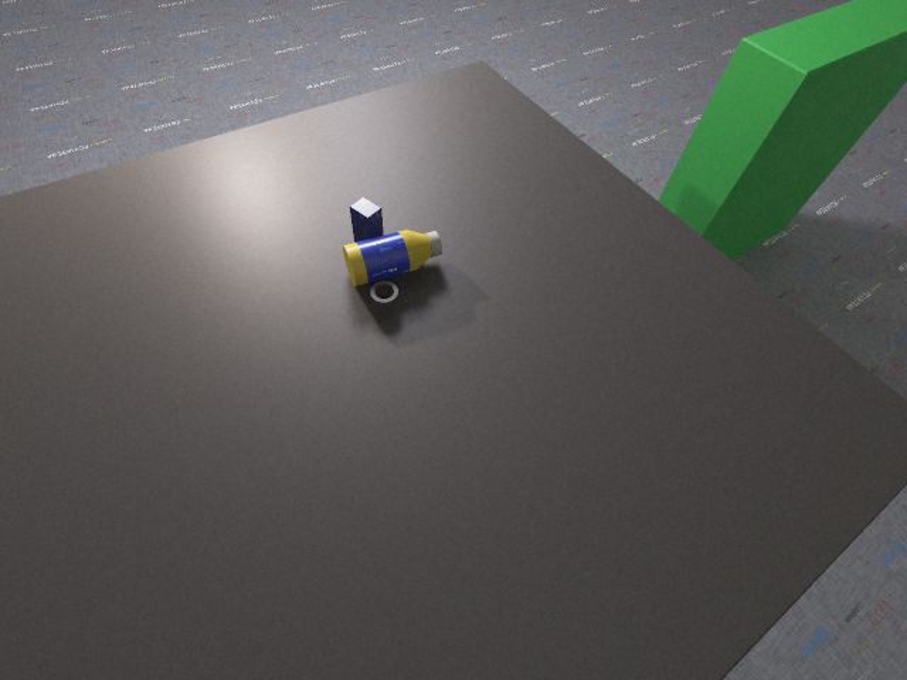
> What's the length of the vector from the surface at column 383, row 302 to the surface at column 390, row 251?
0.062 m.
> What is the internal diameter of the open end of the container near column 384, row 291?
0.022 m.
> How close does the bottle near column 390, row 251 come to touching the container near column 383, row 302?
0.008 m.
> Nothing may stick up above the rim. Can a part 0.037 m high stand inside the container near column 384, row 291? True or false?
False.
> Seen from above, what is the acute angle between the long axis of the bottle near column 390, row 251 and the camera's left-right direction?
23°.
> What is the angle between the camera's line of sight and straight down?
34°.
